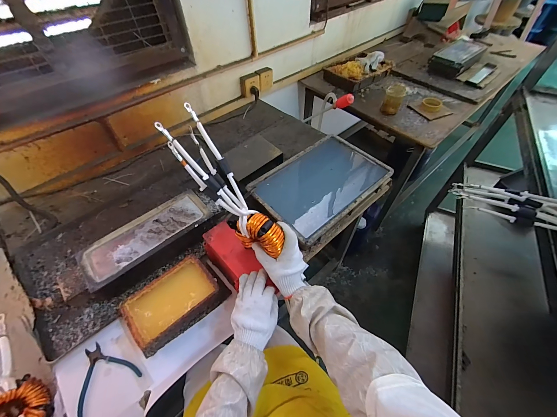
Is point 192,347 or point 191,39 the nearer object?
point 192,347

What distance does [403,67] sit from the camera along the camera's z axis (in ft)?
4.881

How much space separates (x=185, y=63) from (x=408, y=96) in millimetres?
1130

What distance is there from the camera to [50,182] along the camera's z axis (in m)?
0.895

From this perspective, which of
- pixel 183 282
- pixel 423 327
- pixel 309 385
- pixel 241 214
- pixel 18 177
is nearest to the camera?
pixel 241 214

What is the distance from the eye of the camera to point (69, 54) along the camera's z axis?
0.757 metres

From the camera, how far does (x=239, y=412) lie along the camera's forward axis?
15.33 inches

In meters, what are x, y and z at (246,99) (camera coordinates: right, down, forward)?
(-0.159, -0.549, 1.224)

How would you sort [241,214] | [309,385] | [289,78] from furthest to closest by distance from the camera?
[289,78] → [309,385] → [241,214]

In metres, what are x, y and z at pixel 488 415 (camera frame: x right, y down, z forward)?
(0.571, 0.564, 0.665)

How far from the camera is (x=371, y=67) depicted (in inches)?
54.85

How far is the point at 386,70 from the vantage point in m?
1.414

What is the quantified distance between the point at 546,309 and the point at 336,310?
1.600ft

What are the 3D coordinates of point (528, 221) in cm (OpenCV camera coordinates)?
(57.4, 2.9, 56.2)

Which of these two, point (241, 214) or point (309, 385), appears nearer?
point (241, 214)

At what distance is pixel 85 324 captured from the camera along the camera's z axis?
23.88 inches

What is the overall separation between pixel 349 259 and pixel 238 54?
1.275 m

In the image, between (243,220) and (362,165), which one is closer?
(243,220)

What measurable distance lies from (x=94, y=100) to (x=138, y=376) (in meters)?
0.861

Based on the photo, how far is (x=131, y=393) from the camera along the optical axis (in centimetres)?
52.3

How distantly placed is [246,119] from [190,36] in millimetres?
382

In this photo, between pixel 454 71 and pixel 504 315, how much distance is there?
1.258m

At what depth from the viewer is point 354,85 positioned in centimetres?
131.5
